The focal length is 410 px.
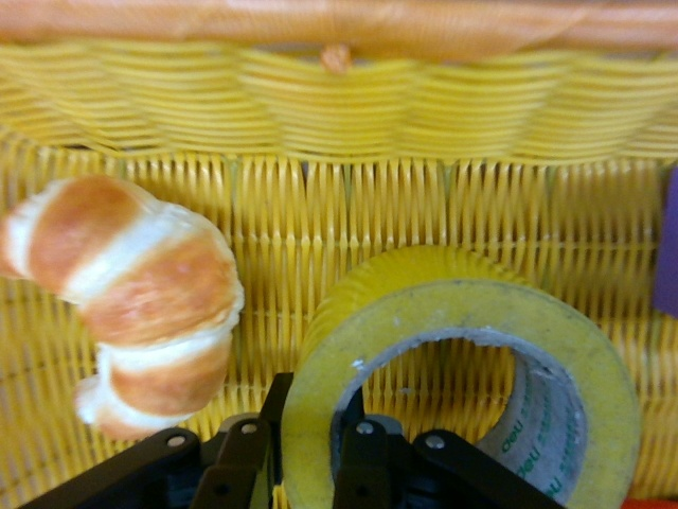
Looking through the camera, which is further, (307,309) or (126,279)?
(307,309)

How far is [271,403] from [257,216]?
2.94 inches

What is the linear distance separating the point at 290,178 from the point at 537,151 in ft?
0.32

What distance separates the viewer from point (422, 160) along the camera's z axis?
0.17m

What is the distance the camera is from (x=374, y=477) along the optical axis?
3.54 inches

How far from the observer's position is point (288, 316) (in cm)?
17.9

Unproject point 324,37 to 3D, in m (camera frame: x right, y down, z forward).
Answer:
(-0.005, -0.058, 0.106)

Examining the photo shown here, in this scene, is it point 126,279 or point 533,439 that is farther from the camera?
point 533,439

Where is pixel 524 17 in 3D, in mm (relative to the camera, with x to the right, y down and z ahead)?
(45, -60, 101)

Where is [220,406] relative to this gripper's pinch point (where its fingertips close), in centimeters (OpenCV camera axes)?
(-4.5, 0.5, 2.3)

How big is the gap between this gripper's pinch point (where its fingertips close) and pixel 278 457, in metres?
0.04

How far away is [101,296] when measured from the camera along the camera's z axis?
0.13 m

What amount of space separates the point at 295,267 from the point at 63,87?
0.10 metres

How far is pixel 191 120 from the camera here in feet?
0.47

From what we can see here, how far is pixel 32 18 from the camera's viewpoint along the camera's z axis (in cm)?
10.4

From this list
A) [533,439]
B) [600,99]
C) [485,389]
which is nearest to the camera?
[600,99]

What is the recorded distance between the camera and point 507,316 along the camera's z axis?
0.12 metres

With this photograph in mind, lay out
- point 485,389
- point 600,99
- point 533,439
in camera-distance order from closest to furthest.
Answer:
point 600,99 < point 533,439 < point 485,389

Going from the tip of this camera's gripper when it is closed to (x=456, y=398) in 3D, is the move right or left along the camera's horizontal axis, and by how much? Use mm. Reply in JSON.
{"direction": "right", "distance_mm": 62}

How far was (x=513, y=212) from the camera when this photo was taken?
17.1 cm

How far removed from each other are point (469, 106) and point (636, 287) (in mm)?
115

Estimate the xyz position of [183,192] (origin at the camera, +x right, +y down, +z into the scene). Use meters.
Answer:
(-0.065, -0.027, 0.168)

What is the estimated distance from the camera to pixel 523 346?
0.12 m

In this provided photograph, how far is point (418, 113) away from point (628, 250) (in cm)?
11.3

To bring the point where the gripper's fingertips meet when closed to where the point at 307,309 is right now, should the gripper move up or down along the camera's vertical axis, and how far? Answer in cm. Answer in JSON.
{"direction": "up", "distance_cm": 4.0}

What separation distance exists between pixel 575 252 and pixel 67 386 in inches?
9.09
